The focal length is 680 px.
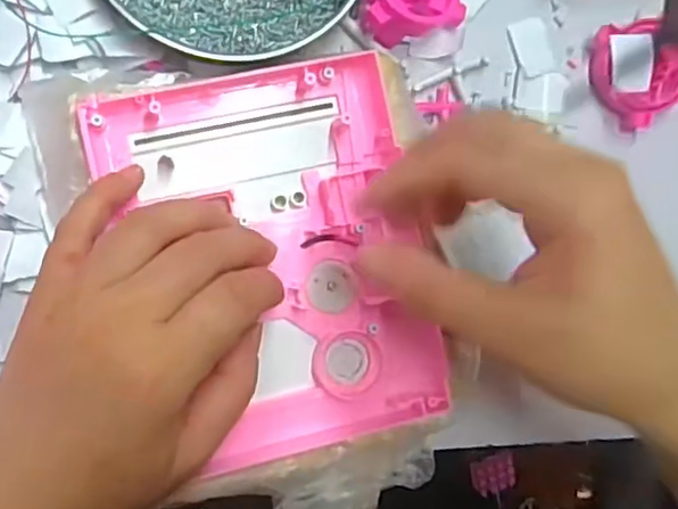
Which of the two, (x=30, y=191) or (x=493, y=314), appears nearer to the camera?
(x=493, y=314)

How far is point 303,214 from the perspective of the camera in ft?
0.995

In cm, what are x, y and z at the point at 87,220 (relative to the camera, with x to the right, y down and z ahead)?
(-9.8, -1.3, 25.2)

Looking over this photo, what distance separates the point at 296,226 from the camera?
303 millimetres

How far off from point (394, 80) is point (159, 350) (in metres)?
0.163

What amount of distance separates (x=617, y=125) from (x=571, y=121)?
0.028 metres

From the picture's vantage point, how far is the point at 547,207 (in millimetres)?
221

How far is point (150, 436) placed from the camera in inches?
8.92

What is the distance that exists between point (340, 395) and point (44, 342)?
0.440 feet

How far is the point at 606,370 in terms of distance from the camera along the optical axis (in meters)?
0.226

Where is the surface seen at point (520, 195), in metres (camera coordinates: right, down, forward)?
(0.056, -0.019, 0.224)

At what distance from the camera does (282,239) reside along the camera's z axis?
301mm

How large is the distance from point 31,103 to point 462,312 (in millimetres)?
199

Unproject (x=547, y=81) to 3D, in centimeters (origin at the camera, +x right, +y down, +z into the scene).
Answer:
(10.6, -9.1, 36.4)

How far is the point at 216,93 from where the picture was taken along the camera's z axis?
291 millimetres

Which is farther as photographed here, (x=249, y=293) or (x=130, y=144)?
(x=130, y=144)

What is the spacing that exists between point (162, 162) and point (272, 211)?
53mm

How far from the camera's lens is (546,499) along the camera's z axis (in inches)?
40.28

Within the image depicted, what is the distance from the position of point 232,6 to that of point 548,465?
2.893 ft

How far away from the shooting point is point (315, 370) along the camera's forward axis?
1.013 feet
